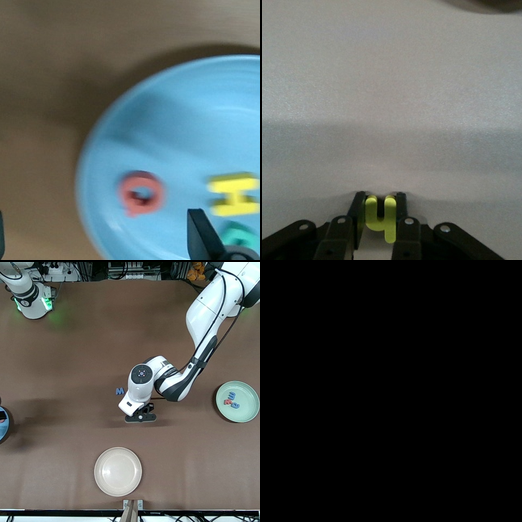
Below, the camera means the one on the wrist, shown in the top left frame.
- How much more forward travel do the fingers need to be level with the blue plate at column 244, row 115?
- 0.046m
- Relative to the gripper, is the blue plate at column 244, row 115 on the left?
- no
